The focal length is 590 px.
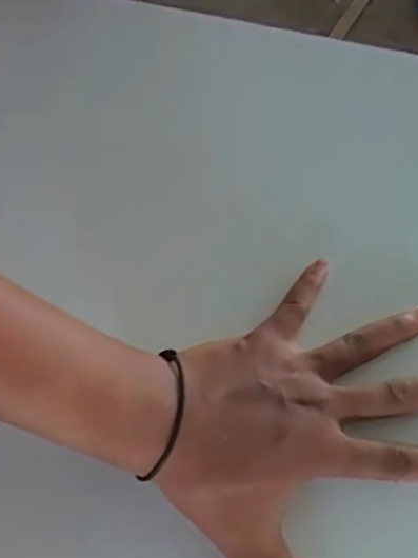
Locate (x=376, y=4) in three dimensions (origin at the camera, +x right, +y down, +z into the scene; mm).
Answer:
(126, -206, 453)

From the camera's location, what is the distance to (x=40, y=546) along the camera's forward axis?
294 millimetres

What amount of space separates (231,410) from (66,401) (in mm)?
76

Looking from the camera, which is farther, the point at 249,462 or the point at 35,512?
the point at 35,512

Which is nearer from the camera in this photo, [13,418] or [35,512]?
[13,418]

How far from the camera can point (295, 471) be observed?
26.8cm

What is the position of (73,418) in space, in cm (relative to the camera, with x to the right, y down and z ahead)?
(-5.7, 5.9, 24.9)

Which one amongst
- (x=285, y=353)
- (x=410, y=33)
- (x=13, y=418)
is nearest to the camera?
(x=13, y=418)

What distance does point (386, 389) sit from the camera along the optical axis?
0.29 metres

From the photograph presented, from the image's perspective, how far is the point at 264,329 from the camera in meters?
0.31

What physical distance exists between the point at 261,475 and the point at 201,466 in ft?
0.09

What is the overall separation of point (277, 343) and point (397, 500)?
3.96 inches

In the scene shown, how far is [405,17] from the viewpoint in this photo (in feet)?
1.46

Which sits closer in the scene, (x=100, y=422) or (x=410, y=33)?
(x=100, y=422)

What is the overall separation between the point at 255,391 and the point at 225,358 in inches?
0.96

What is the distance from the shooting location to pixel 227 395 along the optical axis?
0.919 ft

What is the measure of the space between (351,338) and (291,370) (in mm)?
39

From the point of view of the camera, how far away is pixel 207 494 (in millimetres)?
262

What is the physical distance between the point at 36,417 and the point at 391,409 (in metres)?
0.17

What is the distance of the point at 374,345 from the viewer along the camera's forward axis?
0.31 metres

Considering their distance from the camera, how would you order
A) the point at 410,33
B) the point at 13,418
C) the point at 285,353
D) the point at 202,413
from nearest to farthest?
the point at 13,418
the point at 202,413
the point at 285,353
the point at 410,33

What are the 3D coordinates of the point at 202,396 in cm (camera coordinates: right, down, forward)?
(-0.3, 5.6, 27.9)

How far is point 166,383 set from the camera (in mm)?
276
